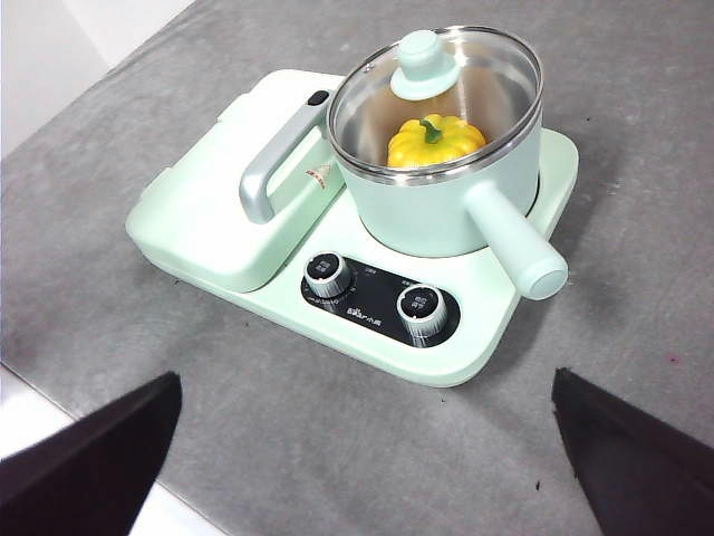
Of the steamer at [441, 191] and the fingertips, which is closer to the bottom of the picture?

The fingertips

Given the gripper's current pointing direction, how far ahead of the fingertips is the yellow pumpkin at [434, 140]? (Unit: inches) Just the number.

11.7

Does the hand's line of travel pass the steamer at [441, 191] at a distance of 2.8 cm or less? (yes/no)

No

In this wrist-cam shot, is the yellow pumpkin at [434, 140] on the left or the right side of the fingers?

right

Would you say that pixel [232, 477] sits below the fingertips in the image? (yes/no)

Yes

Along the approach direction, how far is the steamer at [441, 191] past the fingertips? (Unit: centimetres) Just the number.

22.1

